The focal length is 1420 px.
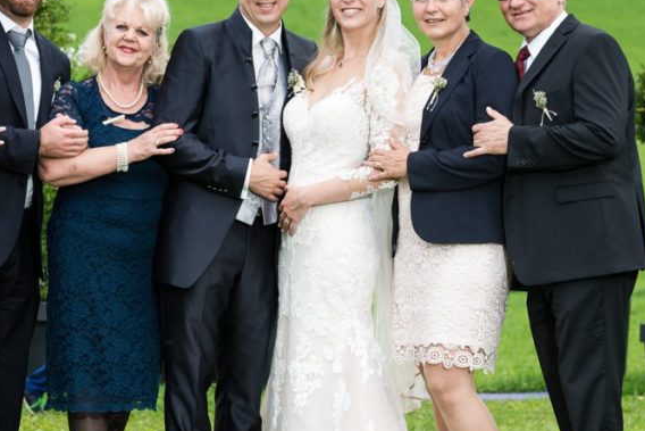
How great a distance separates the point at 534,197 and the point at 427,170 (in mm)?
469

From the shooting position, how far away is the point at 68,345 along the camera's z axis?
21.2ft

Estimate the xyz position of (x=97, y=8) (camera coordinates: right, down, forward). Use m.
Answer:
(-6.24, -5.73, 39.11)

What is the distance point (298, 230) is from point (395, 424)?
99cm

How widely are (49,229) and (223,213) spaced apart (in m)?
0.84

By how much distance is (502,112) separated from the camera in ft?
20.2

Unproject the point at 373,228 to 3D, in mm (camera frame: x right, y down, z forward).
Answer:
(234, 58, 6599)

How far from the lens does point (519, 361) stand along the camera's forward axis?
15291mm

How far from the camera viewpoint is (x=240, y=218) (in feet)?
21.3

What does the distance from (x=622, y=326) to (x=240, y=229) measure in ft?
5.79

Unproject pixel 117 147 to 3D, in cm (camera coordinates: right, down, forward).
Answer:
(-92, -31, 634)

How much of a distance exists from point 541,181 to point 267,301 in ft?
4.73

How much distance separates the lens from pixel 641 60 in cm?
3719

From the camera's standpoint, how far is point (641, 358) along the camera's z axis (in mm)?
15522

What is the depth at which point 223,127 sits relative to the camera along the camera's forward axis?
653 centimetres

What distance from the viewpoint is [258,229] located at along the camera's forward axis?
6.61 metres

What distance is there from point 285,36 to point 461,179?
1262mm

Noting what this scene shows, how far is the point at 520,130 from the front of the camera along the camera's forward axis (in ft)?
19.4
